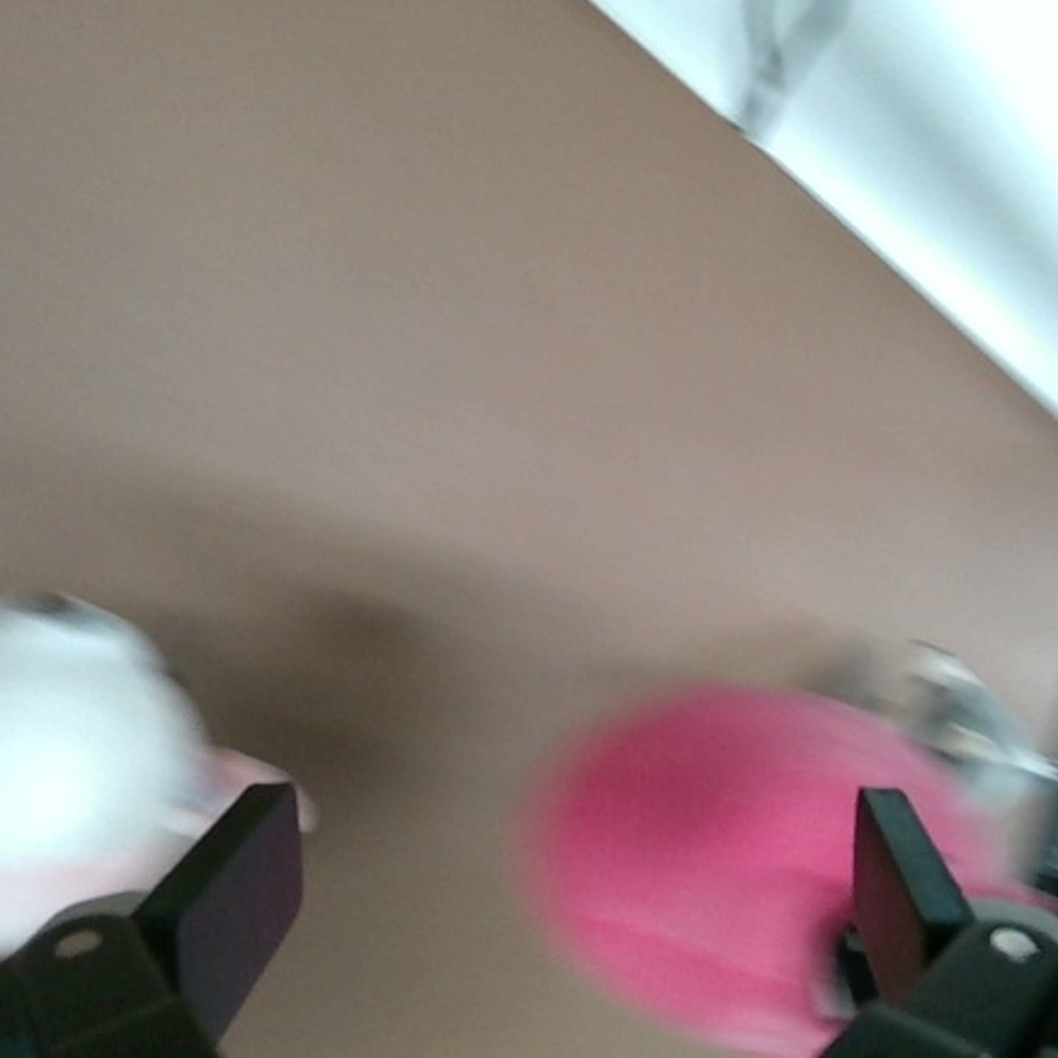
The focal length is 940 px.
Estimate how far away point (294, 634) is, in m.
0.484
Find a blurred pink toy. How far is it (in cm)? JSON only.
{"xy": [726, 865], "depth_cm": 25.2}
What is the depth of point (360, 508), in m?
0.501
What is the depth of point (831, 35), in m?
0.701
